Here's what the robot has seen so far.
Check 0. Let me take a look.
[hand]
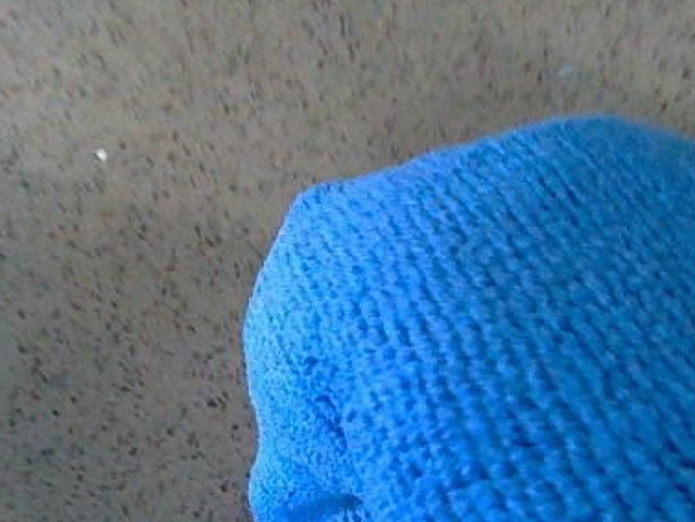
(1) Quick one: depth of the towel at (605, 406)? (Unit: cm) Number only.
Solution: 6.1
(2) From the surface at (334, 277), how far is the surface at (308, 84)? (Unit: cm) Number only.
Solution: 15.6
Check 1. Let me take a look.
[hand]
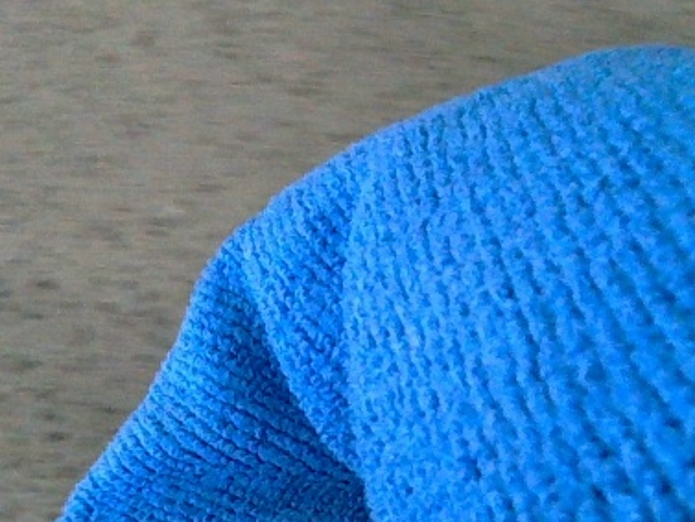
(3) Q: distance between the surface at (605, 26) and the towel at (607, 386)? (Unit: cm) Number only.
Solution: 11.3
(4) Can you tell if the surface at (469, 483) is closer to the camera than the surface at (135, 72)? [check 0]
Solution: yes
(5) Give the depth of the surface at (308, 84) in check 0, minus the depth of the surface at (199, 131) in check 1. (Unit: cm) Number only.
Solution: 6.4
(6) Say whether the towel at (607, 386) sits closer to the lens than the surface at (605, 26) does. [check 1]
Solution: yes
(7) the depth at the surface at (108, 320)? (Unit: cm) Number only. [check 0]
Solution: 21.9
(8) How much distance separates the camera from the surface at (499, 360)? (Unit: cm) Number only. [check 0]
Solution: 6.5
